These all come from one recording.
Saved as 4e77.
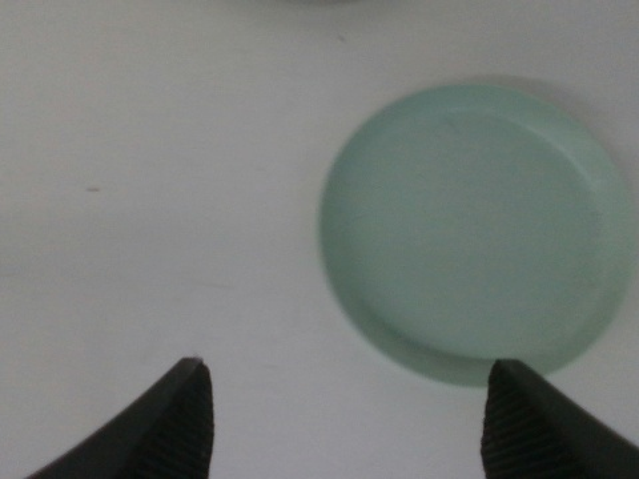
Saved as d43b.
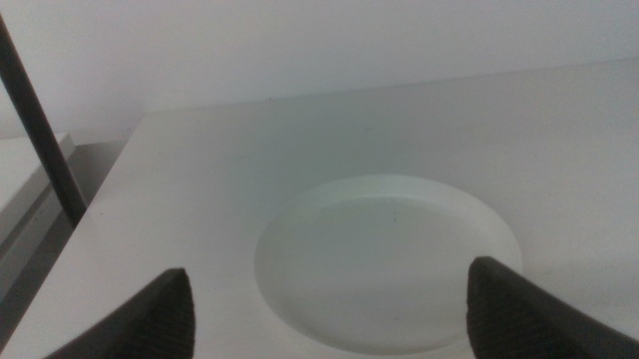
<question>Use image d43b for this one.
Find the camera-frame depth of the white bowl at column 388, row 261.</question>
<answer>It's about 34.0 cm away.</answer>
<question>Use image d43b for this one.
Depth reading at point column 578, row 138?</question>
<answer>47.5 cm, roughly.</answer>
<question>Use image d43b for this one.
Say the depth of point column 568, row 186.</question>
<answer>It's about 40.7 cm away.</answer>
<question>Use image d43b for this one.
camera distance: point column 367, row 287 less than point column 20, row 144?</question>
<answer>Yep</answer>
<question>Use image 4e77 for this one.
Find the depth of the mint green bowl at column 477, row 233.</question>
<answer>The mint green bowl at column 477, row 233 sits about 37.3 cm away.</answer>
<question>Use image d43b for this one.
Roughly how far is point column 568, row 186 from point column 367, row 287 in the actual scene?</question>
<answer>It's about 22.0 cm.</answer>
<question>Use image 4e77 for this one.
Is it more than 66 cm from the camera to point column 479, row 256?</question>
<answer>Nope</answer>
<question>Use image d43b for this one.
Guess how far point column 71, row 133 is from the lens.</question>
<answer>I'd estimate 63.2 cm.</answer>
